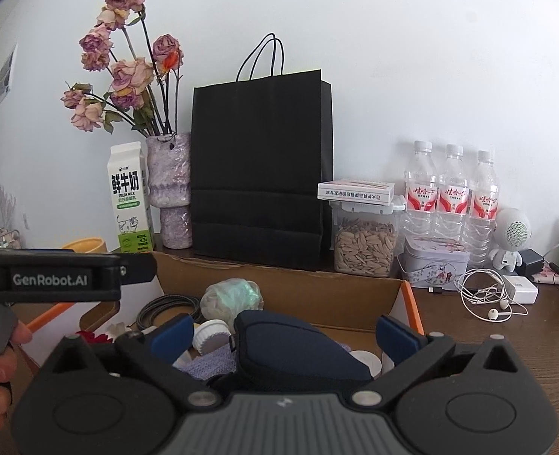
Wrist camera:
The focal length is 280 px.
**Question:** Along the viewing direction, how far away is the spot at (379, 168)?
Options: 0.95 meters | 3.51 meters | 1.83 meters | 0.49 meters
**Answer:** 0.49 meters

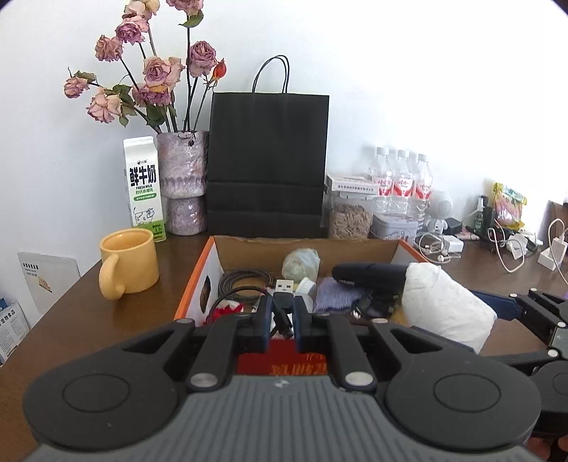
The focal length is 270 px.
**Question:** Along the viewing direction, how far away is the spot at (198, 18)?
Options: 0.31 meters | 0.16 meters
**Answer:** 0.31 meters

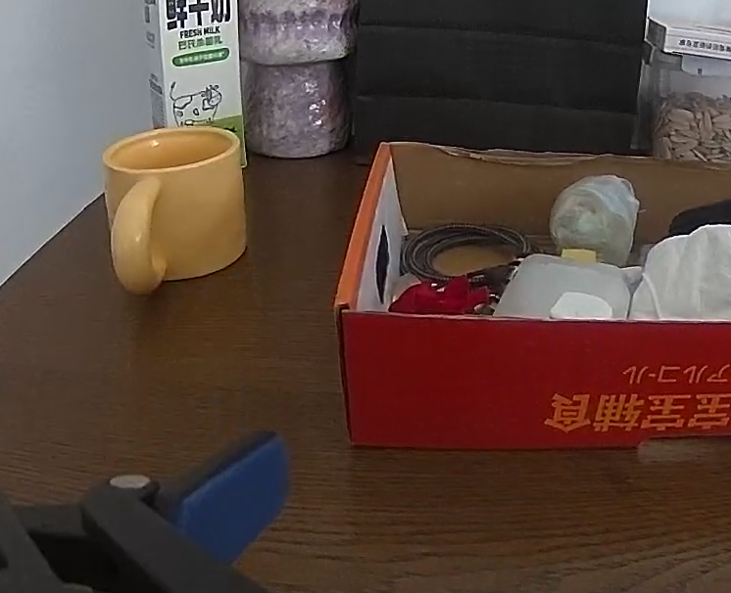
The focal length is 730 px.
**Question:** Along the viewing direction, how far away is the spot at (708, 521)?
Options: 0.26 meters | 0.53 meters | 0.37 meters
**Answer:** 0.26 meters

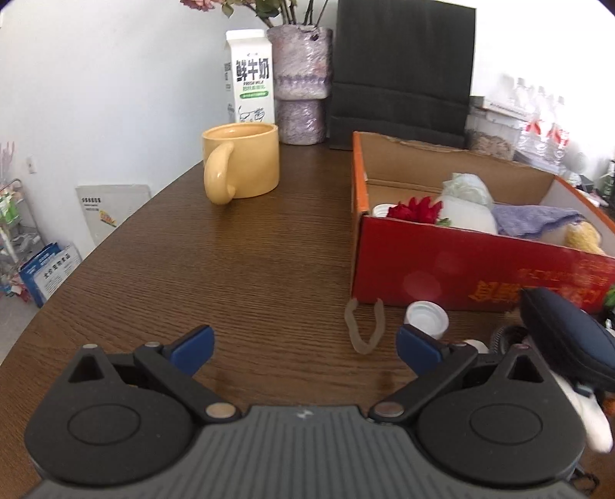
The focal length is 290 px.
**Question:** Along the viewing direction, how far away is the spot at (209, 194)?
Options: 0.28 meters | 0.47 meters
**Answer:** 0.28 meters

